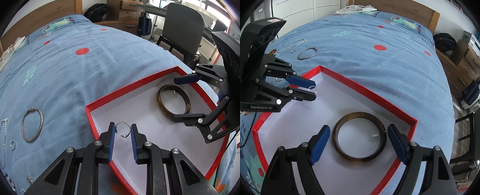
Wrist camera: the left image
How far does the blue patterned bed cover at (89, 67) sit from the spot at pixel (188, 161) (metres)? No need to be exact.
0.23

How far does the spot at pixel (170, 35) lie from the point of view of this shot (metres)? No need to be exact.
0.63

What's the z-distance of the blue patterned bed cover at (89, 67) from the camera (metres)? No need to be exact.
0.19

Estimate depth: the spot at pixel (59, 89). Answer in metres. No need to be exact.
0.15

I'd like the distance from the camera to the spot at pixel (153, 59). Answer in metres. No need to be exact.
0.22

the depth at the spot at pixel (188, 161) (metres)? No need to be exact.
0.05

the spot at pixel (91, 51) further than 0.5 m from cam
No

Which is the more distant of the spot at pixel (63, 122) and the spot at pixel (112, 67)?
spot at pixel (112, 67)

